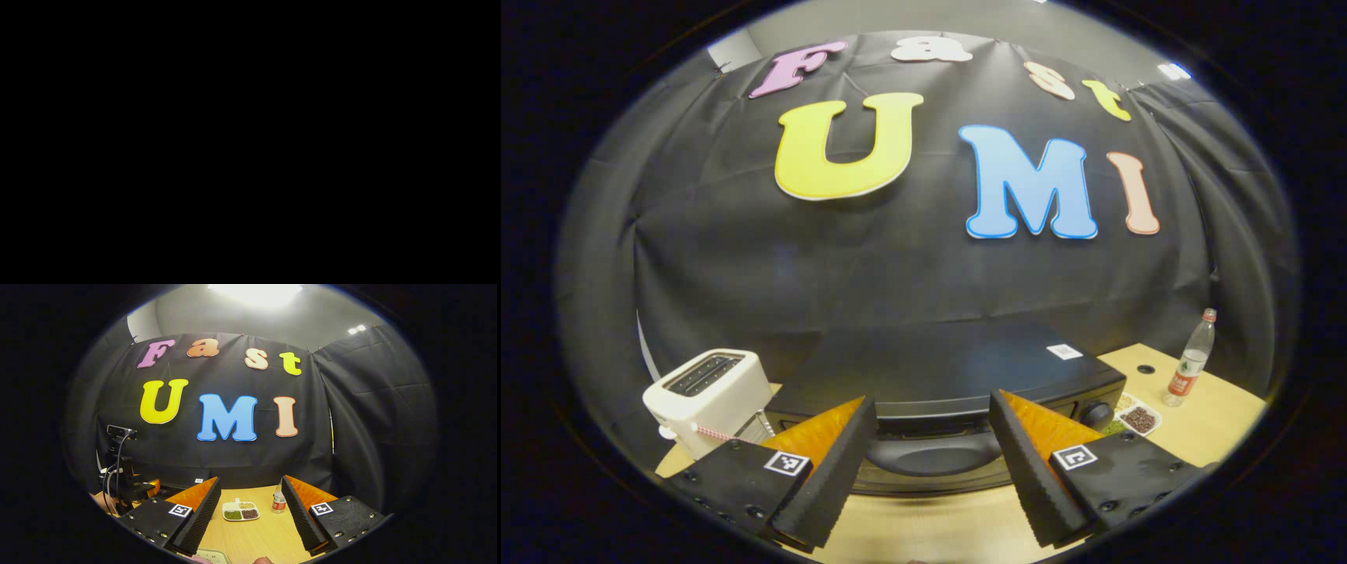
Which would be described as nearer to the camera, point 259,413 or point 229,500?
point 229,500

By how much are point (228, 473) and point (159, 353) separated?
42.21 inches

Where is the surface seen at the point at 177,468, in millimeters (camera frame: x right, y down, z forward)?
(-368, 245, 532)

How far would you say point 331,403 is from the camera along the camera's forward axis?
0.831 m

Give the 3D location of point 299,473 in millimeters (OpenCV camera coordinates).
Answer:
(354, 363, 769)

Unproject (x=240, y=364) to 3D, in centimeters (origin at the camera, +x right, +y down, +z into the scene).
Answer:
(-5.4, -47.8, 73.6)

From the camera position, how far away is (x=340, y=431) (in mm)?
752

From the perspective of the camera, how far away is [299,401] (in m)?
0.827

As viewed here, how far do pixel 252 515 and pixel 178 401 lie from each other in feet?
2.396

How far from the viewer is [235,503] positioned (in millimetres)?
477

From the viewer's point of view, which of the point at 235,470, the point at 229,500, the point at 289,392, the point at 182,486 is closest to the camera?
the point at 182,486

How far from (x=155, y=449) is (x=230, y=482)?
48.0 centimetres

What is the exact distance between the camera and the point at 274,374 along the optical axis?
80.0cm

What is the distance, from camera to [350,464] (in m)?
0.627

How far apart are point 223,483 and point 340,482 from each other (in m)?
0.863

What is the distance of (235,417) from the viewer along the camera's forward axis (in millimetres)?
685

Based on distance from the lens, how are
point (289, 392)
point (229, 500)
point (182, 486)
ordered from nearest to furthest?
point (182, 486) < point (229, 500) < point (289, 392)

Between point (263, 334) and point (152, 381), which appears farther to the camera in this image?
point (263, 334)

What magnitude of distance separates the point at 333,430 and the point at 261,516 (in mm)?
830

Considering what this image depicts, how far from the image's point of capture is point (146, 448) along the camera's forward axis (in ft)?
1.725

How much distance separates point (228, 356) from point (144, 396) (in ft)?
2.041

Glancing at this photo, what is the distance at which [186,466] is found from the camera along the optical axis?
1.929 feet

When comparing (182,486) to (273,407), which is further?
(273,407)
